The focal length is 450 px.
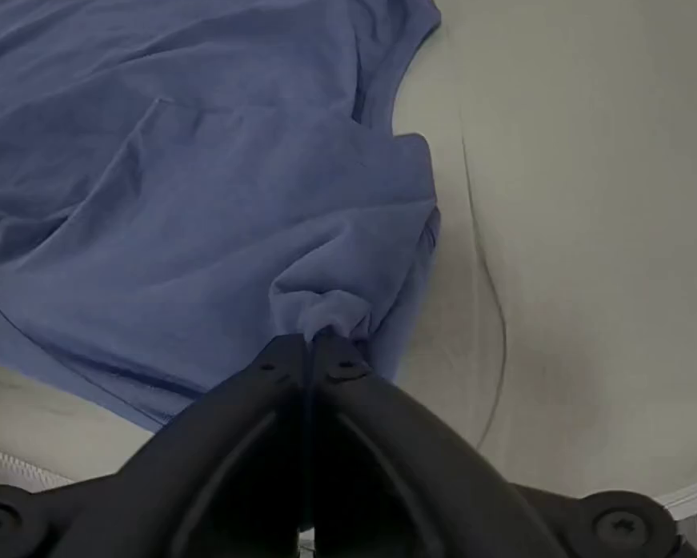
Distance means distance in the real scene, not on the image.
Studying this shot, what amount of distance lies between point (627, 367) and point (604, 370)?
1.2 centimetres

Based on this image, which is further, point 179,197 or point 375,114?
point 375,114

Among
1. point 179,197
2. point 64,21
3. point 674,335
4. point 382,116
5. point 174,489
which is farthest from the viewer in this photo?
point 64,21

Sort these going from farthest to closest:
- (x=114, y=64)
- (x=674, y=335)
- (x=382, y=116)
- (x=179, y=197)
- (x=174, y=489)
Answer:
(x=114, y=64), (x=382, y=116), (x=179, y=197), (x=674, y=335), (x=174, y=489)

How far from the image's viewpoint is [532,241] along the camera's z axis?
210 mm

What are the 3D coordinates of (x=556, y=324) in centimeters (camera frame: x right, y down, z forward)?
(9.2, 2.4, 19.2)

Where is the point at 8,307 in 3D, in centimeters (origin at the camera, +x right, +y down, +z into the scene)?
(-17.5, 2.7, 19.7)

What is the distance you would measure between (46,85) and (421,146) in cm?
28.8

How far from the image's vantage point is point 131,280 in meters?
0.20

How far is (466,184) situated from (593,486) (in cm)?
15.6

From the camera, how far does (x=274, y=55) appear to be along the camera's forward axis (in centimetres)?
26.4

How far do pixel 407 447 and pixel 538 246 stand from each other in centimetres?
16.1

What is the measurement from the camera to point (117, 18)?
1.018ft

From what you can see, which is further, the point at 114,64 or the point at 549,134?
the point at 114,64

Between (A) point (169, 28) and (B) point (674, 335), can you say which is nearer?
(B) point (674, 335)

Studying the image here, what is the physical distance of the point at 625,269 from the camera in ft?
0.65

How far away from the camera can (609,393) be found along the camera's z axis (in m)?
0.18

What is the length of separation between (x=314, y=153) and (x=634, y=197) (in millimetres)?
174

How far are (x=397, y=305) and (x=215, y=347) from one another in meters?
0.08

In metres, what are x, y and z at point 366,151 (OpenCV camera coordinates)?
(0.009, -0.063, 0.220)

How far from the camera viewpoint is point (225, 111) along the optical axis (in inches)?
9.58

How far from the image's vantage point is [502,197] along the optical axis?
0.726 feet

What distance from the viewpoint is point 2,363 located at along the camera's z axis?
0.19 meters
